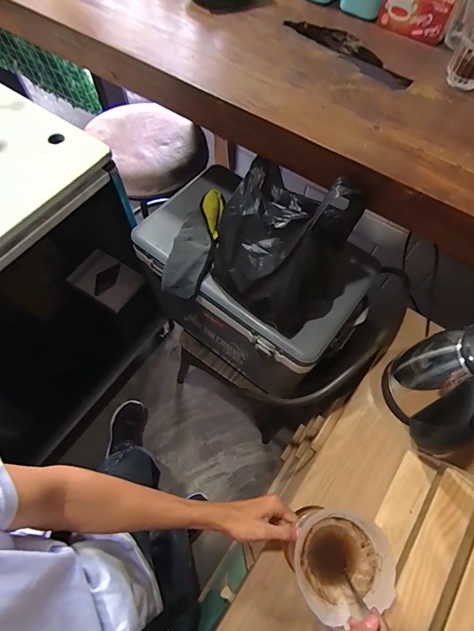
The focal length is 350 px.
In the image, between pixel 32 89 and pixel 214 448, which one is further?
pixel 32 89

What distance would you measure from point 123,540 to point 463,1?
1.018 meters

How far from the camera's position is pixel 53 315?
3.519 feet

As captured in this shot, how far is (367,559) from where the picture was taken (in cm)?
44.4

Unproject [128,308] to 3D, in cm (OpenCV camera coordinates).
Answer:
(-35.9, -2.5, 118.6)

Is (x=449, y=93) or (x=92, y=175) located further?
(x=92, y=175)

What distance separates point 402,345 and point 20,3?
3.151 feet

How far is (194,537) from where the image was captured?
1.181m

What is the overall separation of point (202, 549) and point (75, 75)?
1.706 m

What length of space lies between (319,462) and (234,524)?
0.684 ft

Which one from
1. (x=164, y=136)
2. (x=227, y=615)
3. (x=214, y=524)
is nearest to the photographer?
(x=214, y=524)

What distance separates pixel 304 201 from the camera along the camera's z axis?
0.670m

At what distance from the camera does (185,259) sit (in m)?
0.732

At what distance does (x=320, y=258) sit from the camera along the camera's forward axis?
61.3 centimetres

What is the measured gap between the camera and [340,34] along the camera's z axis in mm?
644

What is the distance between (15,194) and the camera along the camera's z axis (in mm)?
831

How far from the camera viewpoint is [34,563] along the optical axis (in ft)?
1.031

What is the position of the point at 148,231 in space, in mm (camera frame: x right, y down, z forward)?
(-195, -185, 787)

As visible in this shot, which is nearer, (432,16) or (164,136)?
(432,16)

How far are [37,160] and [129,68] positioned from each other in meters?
0.305

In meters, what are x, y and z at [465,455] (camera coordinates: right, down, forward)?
(0.416, 0.255, 0.636)

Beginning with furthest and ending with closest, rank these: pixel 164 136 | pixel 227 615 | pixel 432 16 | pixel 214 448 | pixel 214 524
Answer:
pixel 214 448, pixel 164 136, pixel 432 16, pixel 227 615, pixel 214 524

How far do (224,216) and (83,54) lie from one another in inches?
14.94
